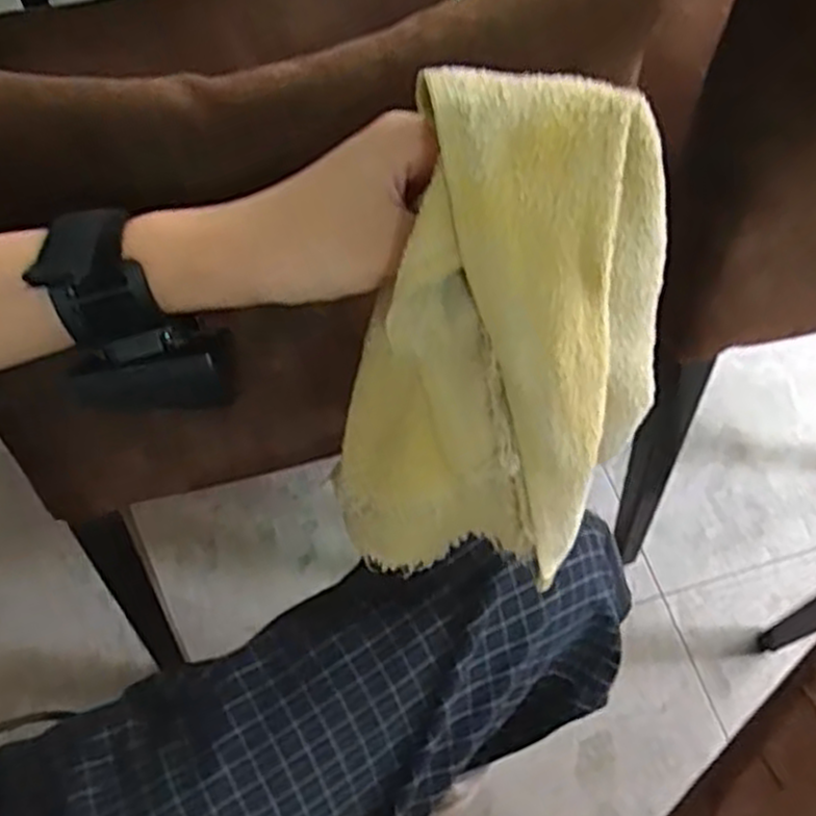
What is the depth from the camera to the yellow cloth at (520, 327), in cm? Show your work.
Opposite edges: (524, 76), (419, 569)
Actual size across the line of sight ≈ 20.9 cm
Size in pixels = √((524 - 419)² + (569 - 76)²) = 504 px
Focal length ≈ 830 px
Depth = focal length × actual size / size in pixels = 830 × 20.9 / 504 = 34.4 cm
